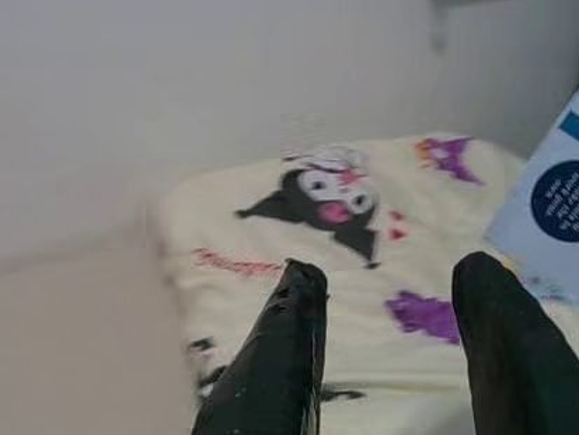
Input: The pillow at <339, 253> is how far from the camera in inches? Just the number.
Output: 30.2
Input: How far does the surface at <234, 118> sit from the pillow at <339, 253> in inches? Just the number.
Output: 11.3
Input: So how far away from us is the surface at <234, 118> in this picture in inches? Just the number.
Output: 35.5
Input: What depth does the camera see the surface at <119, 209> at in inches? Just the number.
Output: 35.1
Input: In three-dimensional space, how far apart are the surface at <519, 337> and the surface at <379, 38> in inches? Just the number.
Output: 36.7
